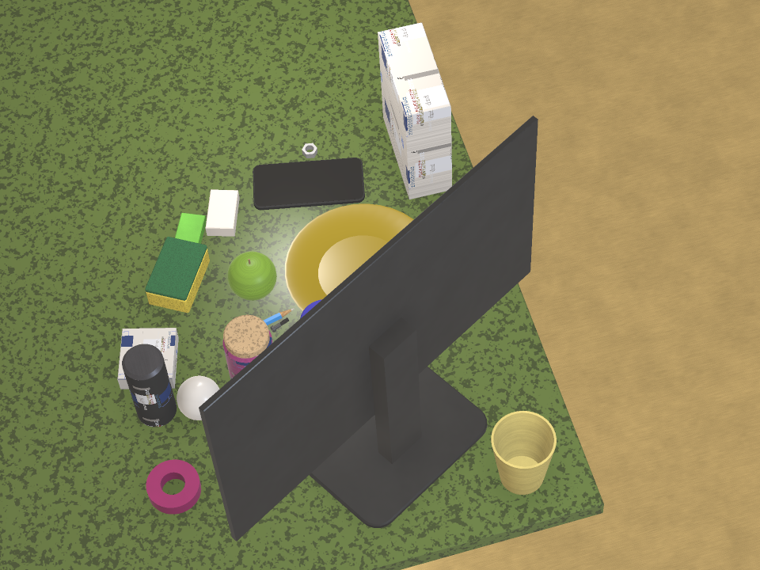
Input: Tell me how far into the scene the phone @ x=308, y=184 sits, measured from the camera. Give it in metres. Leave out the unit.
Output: 2.64
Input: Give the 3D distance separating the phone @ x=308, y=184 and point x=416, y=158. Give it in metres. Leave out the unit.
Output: 0.18
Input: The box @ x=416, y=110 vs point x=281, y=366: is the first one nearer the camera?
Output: nope
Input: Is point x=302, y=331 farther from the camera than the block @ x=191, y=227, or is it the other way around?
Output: block @ x=191, y=227
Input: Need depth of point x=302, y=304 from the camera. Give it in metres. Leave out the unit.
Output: 2.53
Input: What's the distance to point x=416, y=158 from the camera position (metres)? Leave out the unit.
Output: 2.55
